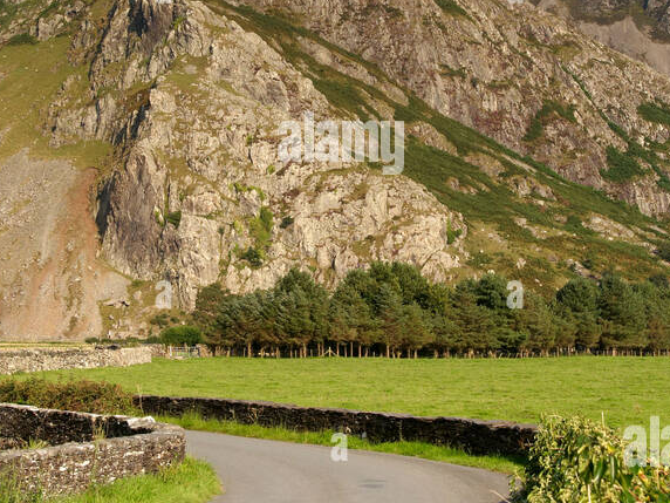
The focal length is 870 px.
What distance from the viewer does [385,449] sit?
3045 cm

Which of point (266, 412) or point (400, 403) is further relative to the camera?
point (400, 403)

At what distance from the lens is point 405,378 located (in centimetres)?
6661

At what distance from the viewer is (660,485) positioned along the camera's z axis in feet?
25.7

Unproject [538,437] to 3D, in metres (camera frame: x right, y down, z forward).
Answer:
(3.64, 3.31, 15.77)

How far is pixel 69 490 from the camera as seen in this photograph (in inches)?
708

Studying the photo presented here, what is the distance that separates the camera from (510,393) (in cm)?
5128

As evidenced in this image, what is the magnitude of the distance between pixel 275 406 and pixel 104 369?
45478 millimetres

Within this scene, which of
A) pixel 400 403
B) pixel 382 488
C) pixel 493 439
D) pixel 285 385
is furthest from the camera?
pixel 285 385

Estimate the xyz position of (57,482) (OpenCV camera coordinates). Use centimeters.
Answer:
(-550, 456, 1765)

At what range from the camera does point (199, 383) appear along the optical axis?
60388 millimetres

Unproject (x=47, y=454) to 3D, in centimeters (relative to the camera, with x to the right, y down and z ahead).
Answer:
(-564, 396, 1741)

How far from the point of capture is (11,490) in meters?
16.1

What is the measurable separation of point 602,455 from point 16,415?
21203 millimetres

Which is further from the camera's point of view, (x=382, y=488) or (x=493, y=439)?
(x=493, y=439)

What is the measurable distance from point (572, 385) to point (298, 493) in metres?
40.8

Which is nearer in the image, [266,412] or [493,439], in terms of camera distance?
[493,439]

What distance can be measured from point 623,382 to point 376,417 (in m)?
33.7

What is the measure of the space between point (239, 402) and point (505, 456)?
1495 cm

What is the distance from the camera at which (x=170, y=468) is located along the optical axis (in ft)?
71.4

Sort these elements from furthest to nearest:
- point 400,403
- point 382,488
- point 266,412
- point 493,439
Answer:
point 400,403
point 266,412
point 493,439
point 382,488

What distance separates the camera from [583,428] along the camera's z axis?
12.9 m

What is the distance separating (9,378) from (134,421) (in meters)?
20.7
